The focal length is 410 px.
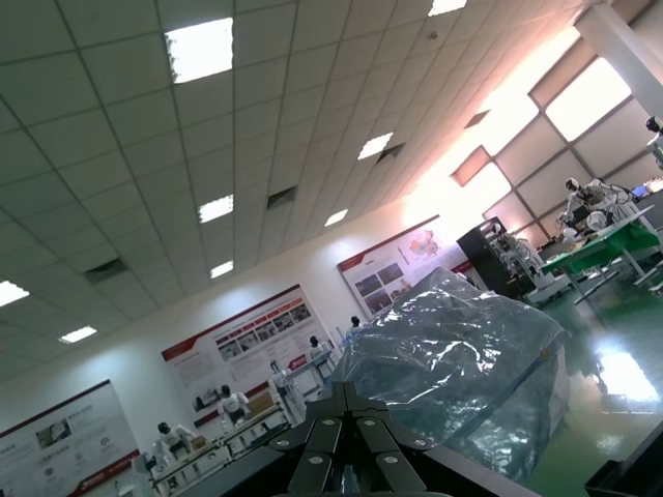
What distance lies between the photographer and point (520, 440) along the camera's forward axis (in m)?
0.198

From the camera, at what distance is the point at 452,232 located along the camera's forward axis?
26.044 feet

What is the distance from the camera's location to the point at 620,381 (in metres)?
2.664

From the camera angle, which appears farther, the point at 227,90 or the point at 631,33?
the point at 631,33

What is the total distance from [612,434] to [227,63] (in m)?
3.462

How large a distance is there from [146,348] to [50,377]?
143.7 centimetres

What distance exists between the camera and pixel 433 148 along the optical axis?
7022mm

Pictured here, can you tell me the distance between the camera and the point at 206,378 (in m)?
6.495

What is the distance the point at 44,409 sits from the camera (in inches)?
236.00

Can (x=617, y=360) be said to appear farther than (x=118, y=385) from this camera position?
No

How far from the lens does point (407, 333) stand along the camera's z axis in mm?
234

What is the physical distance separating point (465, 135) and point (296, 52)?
4724mm

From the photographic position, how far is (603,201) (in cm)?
456.1

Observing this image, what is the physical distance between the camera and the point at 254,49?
3121mm

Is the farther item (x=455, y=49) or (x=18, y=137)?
(x=455, y=49)

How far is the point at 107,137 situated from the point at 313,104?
1.973 meters

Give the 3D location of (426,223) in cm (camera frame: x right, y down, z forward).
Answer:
(193.1, -47.0, 805.8)

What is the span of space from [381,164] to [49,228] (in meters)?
4.550

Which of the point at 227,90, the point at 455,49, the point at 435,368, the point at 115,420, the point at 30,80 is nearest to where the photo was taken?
the point at 435,368

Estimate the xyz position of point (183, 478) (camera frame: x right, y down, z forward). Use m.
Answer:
(-1.901, 3.047, 5.283)

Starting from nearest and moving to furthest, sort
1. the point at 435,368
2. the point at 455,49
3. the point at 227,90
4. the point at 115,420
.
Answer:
the point at 435,368 → the point at 227,90 → the point at 455,49 → the point at 115,420

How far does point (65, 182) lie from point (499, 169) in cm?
684.1

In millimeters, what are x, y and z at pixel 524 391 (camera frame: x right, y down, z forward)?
(101, 74, 207)
